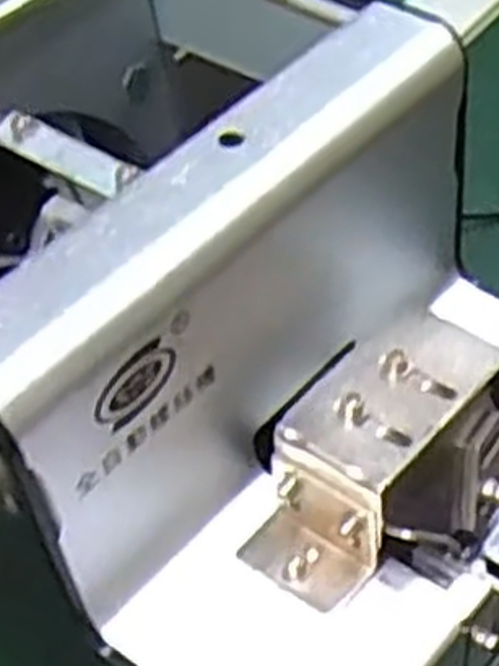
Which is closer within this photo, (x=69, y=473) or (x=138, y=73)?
(x=69, y=473)

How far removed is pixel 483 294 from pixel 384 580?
0.267 ft

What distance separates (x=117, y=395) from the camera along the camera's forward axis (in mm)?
192

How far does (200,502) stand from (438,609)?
5.4cm

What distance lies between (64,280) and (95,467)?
32mm

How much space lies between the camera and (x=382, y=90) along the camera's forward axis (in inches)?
8.69

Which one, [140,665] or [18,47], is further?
[18,47]

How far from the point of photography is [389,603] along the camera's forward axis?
0.22 metres

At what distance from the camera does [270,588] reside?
220 millimetres

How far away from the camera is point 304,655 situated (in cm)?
21.0

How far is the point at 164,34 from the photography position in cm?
28.6

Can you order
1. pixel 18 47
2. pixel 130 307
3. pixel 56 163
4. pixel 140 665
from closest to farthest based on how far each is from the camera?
pixel 130 307 < pixel 140 665 < pixel 56 163 < pixel 18 47

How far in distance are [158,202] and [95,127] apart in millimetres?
89

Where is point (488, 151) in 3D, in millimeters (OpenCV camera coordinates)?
(90, -68, 437)

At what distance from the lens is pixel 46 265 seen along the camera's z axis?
0.630 feet

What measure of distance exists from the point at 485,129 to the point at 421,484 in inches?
9.91

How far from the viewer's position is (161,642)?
0.21m

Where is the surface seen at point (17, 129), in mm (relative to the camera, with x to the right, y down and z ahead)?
(-47, -41, 241)

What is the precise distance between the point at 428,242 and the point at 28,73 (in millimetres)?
99

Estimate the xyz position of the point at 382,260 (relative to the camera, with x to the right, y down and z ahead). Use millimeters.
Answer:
(31, -17, 270)

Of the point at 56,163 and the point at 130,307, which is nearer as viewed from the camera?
the point at 130,307

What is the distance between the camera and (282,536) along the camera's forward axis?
0.23 m

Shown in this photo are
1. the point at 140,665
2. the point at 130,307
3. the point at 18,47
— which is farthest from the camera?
the point at 18,47
